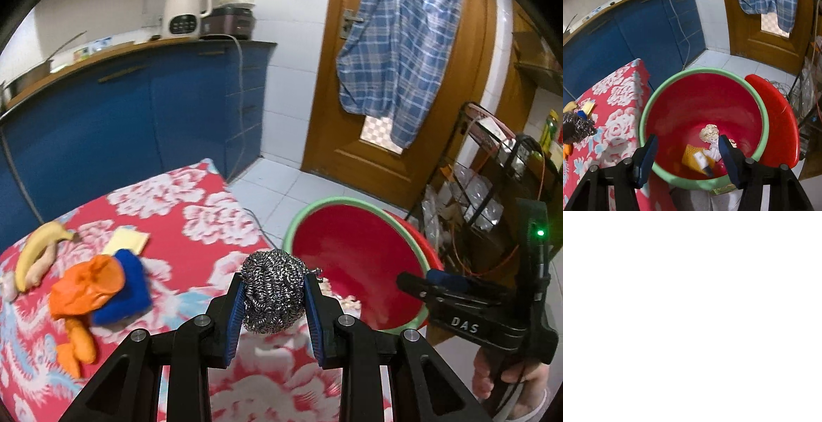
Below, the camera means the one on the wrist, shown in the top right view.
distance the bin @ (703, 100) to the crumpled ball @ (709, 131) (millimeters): 127
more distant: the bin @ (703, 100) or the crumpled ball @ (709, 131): crumpled ball
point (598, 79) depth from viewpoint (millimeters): 572
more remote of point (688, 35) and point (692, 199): point (688, 35)
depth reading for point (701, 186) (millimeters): 139
